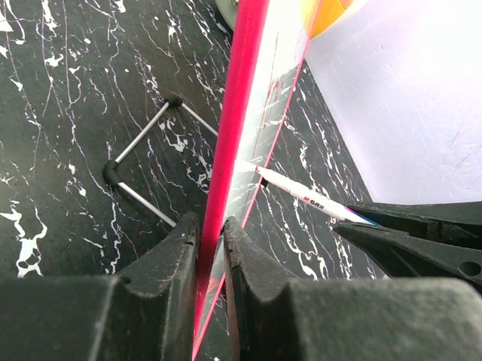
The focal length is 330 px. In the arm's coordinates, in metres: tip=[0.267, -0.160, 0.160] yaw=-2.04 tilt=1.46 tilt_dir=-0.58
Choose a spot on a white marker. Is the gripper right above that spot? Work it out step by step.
White marker: pixel (335, 210)
Going straight down, the gripper lands at: (76, 281)
Offset right in the image ≈ 0.107 m
Offset up in the image ≈ 0.037 m
Image right, in the arm's axes = (cos(yaw), sin(yaw)) = (cos(-2.04), sin(-2.04)) = (-0.452, -0.892)
Image up, in the arm's axes = (-sin(yaw), cos(yaw)) = (0.892, -0.452)
Move = offset right × image right + offset up × image up = 0.107 × (-0.452, -0.892) + 0.037 × (0.892, -0.452) = (-0.015, -0.112) m
Target = tip + move = (0.267, -0.160) + (-0.015, -0.112) = (0.252, -0.272) m
Length of the move = √((-0.015)² + (-0.112)²) = 0.113 m
Lined up (within 0.02 m)? 0.113 ≥ 0.02, so no
